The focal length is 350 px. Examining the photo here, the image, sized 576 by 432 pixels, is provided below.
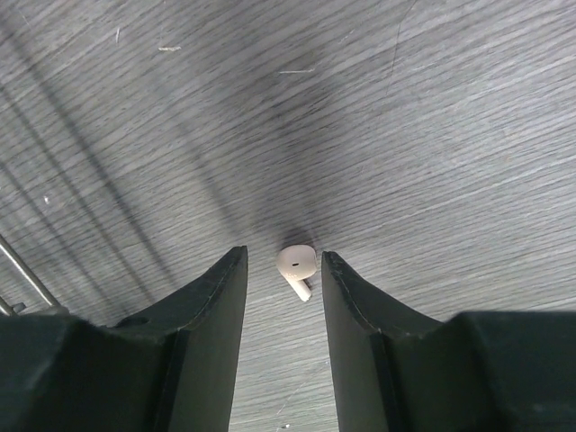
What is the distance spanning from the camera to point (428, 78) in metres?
0.122

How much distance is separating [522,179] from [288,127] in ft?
0.302

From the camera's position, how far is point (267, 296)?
0.175 m

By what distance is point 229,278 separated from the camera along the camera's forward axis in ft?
0.349

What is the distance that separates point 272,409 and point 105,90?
196 millimetres

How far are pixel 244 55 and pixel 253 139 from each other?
0.030 metres

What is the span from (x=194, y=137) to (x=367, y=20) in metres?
0.076

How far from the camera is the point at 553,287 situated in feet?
0.506

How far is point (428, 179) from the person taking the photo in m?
0.138

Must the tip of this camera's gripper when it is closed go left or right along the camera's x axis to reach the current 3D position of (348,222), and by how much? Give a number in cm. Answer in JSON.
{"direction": "right", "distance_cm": 2.8}

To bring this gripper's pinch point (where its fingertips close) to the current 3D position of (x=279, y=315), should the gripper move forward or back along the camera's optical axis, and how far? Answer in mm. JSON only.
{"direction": "forward", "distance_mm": 30}

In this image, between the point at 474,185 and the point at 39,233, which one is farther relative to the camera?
the point at 39,233

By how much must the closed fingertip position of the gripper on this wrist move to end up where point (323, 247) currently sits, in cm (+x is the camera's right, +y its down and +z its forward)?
(1.8, -0.3, 0.9)

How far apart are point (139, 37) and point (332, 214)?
100 millimetres

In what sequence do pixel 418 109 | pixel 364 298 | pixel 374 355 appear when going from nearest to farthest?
pixel 374 355 < pixel 364 298 < pixel 418 109

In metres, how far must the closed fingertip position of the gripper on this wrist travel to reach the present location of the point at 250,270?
0.026

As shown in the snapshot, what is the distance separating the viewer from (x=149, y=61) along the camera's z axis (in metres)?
0.130

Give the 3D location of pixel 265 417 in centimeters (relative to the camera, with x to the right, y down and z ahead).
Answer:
(-1.5, 12.7, 22.0)

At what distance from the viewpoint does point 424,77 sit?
0.122 meters

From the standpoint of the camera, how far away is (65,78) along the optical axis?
0.446 feet

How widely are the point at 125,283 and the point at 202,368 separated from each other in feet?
0.415

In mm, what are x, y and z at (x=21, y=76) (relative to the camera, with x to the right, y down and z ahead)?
(-106, -55, 137)

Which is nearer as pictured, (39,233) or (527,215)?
(527,215)

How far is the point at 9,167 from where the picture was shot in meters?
0.157

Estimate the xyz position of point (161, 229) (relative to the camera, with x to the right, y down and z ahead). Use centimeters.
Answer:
(-5.9, 0.7, 16.3)

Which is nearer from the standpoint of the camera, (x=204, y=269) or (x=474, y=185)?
(x=474, y=185)

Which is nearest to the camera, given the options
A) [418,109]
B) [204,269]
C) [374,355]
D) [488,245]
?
[374,355]
